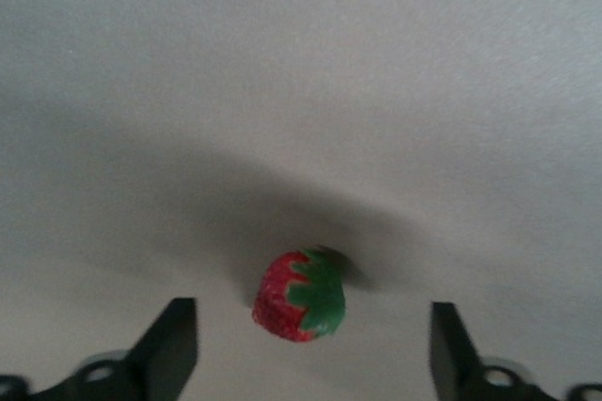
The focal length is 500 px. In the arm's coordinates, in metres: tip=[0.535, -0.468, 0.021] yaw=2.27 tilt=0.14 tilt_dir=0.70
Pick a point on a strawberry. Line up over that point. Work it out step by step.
Strawberry: at (301, 295)
Going straight down, the gripper lands at: (313, 337)
Error right in the image ~ -0.003 m
Error up in the image ~ 0.015 m
Image right, in the arm's axes = (cos(yaw), sin(yaw)) = (cos(2.27), sin(2.27)) = (-0.644, 0.765)
Image up, in the arm's axes = (-sin(yaw), cos(yaw)) = (-0.765, -0.644)
Move = error right * image right + error up * image up = -0.003 * (-0.644, 0.765) + 0.015 * (-0.765, -0.644) = (-0.010, -0.012) m
Goal = tip + move = (0.535, -0.468) + (-0.010, -0.012) = (0.525, -0.480) m
Distance to move = sqrt((-0.010)**2 + (-0.012)**2) = 0.016 m
Lined up before moving (within 0.02 m)? 0.016 < 0.02, so yes
